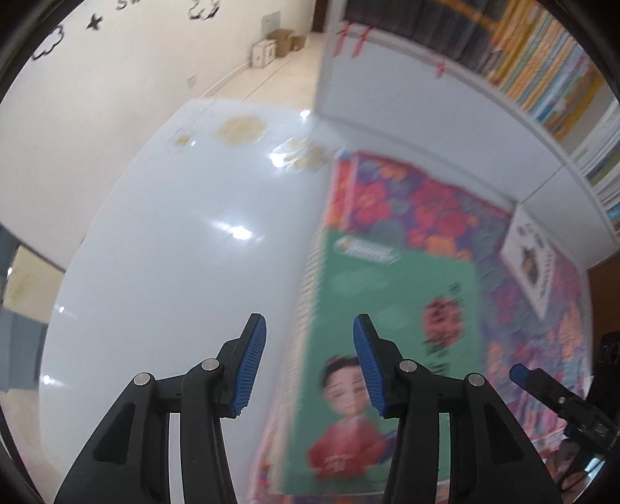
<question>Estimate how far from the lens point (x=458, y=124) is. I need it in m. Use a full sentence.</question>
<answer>In camera coordinates, point (x=458, y=124) has a depth of 0.298 m.</answer>
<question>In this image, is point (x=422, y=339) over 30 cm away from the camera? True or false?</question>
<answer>false</answer>
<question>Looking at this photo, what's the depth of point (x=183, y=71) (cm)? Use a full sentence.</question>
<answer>Point (x=183, y=71) has a depth from the camera of 105.3 cm.</answer>
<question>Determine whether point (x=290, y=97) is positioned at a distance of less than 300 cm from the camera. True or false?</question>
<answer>true</answer>
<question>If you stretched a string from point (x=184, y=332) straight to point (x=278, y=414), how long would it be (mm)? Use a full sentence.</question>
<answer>distance from point (x=184, y=332) to point (x=278, y=414) is roughly 126 mm</answer>
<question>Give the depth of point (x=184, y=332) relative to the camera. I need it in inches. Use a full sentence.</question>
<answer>The z-distance from the camera to point (x=184, y=332) is 8.6 in.</answer>
